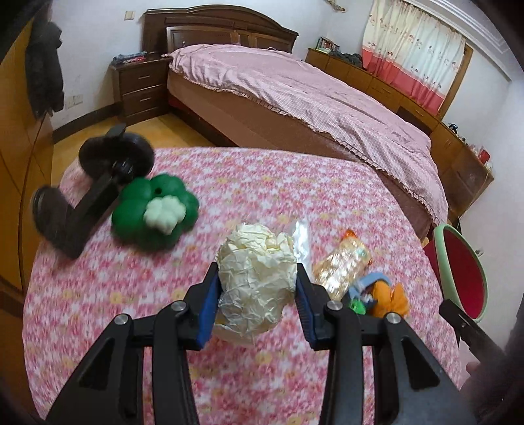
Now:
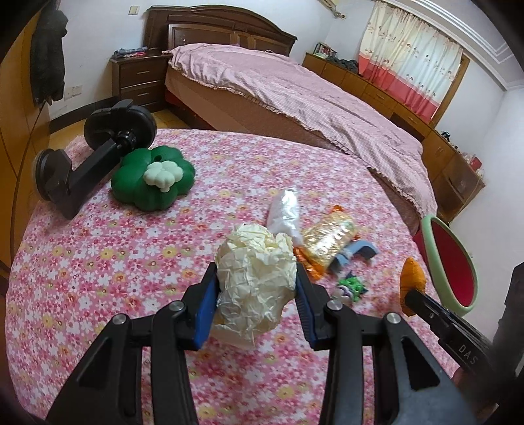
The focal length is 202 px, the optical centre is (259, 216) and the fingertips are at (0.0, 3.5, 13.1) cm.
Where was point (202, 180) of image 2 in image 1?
[207, 211]
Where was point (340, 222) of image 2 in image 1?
[352, 250]
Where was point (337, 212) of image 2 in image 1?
[349, 238]
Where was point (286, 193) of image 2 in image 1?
[297, 227]
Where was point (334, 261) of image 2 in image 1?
[346, 295]
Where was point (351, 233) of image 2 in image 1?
[363, 261]
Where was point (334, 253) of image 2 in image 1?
[346, 286]
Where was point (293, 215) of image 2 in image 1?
[304, 252]
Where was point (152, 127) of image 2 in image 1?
[149, 153]
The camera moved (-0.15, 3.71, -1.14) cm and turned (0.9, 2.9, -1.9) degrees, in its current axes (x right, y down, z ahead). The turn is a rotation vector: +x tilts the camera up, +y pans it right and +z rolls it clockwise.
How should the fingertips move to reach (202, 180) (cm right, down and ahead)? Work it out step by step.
In image 1: (207, 211)
Lens distortion: small
Corrected for the turn = (207, 211) rotated by (-0.9, -2.9, 1.9) degrees = (196, 212)
Shift in y = 212 - 180 = 32 px
Pixels from centre = 212 - 216 = -4 px
Depth = (focal length × move down - pixels from centre × move ahead) / shift = (202 × 3.71 - (-4) × (-1.14)) / 32 = (749.42 - 4.56) / 32 = 744.86 / 32 = 23.3 cm
Right of the camera ≈ -6.9 cm
Down from the camera ≈ -4.3 cm
Offset = (right, down, depth) - fingertips = (-6.9, -4.3, 23.3) - (0.0, 3.5, 13.1) = (-6.9, -7.8, 10.2) cm
Between the fingers? no
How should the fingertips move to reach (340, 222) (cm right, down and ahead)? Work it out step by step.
In image 1: (352, 250)
Lens distortion: too large to triangulate
Estimated depth ≈ 21.4 cm
Right of the camera ≈ 9.0 cm
Down from the camera ≈ 0.7 cm
Offset = (right, down, depth) - fingertips = (9.0, 0.7, 21.4) - (0.0, 3.5, 13.1) = (9.0, -2.8, 8.3) cm
Between the fingers? no
